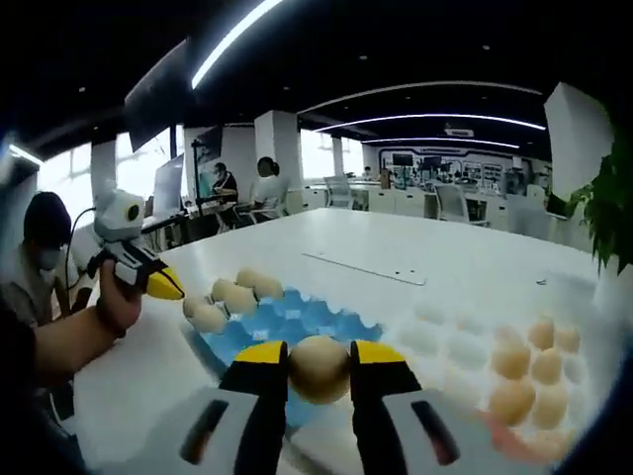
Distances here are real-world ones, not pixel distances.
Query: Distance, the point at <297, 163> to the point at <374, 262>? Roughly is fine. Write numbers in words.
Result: Four hundred forty-five centimetres.
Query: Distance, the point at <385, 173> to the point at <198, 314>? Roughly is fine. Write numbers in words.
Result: Two hundred ninety-six centimetres.
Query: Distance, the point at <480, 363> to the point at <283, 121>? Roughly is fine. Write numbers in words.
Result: Four hundred eighty-one centimetres.
